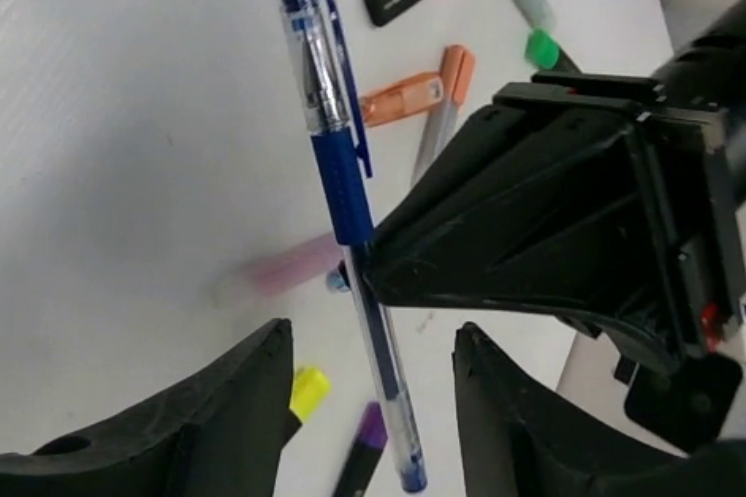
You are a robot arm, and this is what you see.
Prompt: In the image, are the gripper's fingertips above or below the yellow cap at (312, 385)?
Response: above

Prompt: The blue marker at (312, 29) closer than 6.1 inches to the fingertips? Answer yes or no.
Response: yes

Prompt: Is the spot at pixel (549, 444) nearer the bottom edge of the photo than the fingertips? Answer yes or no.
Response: yes

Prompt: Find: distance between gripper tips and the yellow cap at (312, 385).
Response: ~10.8 inches

